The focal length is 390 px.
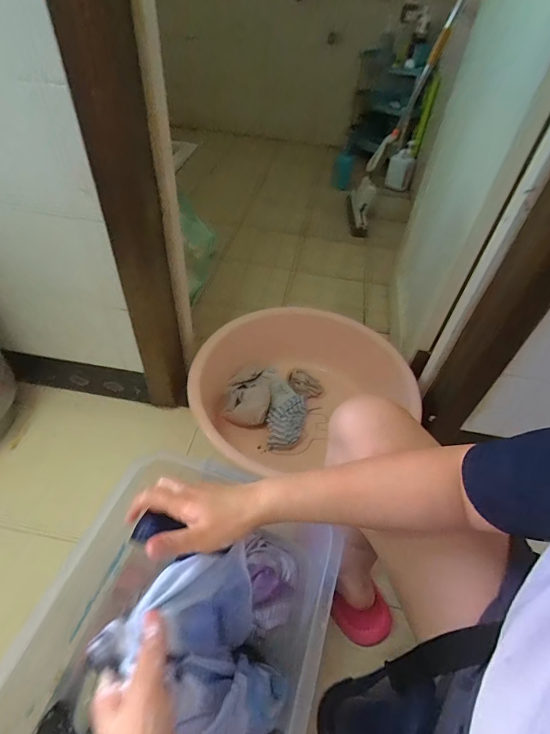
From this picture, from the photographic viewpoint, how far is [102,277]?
767mm

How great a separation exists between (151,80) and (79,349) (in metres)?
0.585

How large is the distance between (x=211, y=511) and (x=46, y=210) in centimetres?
59.8

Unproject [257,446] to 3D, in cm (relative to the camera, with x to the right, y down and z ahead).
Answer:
(-4.5, 20.1, 99.4)

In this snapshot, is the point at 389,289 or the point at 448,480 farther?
the point at 389,289

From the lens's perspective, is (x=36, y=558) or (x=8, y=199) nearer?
(x=8, y=199)

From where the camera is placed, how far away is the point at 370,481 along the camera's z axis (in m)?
0.389

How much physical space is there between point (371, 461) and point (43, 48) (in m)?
0.637

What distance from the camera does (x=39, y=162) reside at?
608 millimetres

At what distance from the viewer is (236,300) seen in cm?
149.0

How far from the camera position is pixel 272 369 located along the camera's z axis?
1173 millimetres

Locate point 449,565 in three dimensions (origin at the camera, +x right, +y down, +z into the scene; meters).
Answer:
(0.195, 0.222, 0.440)

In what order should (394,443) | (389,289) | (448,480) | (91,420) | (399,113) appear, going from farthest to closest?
(399,113)
(389,289)
(91,420)
(394,443)
(448,480)

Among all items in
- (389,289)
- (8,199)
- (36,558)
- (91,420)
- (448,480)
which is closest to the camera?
(448,480)

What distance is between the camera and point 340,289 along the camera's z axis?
1556 mm

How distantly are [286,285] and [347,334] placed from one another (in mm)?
496

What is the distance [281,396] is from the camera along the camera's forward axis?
3.391ft

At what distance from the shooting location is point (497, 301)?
0.817 meters

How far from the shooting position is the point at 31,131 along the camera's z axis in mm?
573

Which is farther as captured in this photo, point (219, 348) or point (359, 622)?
point (219, 348)

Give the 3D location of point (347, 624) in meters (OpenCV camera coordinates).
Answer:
(0.127, 0.451, 0.690)

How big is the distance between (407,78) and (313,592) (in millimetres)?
2353

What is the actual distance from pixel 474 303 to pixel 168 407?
0.787 metres
